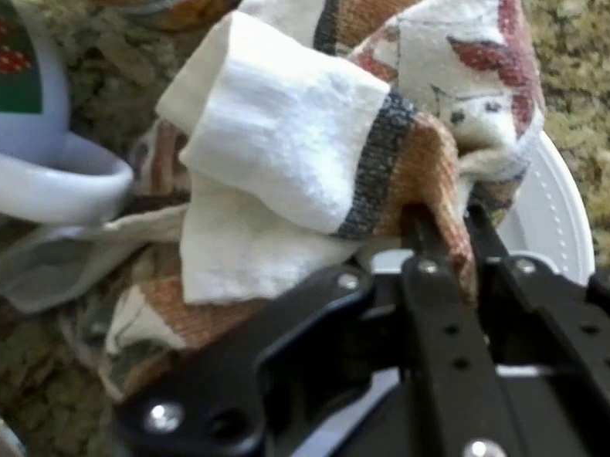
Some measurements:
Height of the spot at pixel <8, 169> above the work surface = 76 millimeters.
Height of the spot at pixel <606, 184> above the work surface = 0 millimeters.
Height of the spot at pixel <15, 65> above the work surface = 58 millimeters.
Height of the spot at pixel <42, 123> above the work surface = 44 millimeters.
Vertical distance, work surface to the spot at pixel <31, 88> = 52 millimeters.
